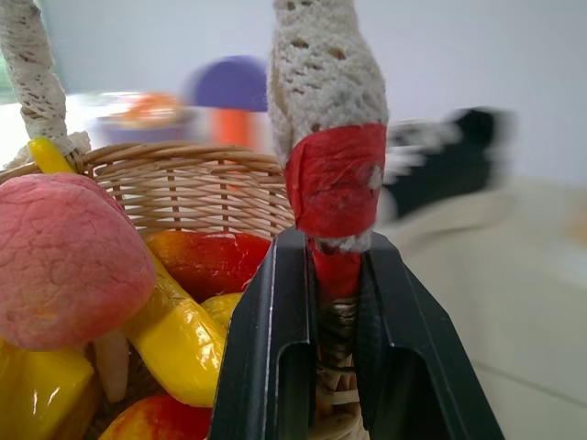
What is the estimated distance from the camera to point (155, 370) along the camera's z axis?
0.443ft

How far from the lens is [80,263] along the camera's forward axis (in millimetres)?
117

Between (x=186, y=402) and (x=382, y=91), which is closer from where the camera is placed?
(x=382, y=91)

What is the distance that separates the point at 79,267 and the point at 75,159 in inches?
4.00

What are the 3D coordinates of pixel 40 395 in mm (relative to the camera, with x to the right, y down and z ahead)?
(-94, 67, 136)

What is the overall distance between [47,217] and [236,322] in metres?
0.090

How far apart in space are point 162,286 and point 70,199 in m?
0.051

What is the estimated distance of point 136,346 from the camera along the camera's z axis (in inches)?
5.57

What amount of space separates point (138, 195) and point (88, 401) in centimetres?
11.8

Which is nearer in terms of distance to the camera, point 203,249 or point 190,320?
point 190,320

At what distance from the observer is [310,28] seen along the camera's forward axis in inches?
2.39

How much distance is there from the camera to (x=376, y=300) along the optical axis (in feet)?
0.207

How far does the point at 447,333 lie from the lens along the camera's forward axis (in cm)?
6.2

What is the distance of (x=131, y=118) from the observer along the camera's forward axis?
1.505ft

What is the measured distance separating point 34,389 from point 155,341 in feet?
0.158

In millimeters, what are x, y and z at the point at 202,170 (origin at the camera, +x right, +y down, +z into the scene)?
(-53, -30, 222)

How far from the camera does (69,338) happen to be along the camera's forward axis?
0.118 meters

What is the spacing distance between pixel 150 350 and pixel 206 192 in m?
0.108

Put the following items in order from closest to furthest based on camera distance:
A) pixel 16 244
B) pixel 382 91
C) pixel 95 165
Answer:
pixel 382 91 → pixel 16 244 → pixel 95 165

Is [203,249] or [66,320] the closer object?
[66,320]

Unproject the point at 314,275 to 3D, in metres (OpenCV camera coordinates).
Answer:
(0.005, 0.011, 0.070)

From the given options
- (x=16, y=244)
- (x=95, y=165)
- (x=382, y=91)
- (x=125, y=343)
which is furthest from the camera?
(x=95, y=165)

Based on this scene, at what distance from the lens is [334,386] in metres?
0.081
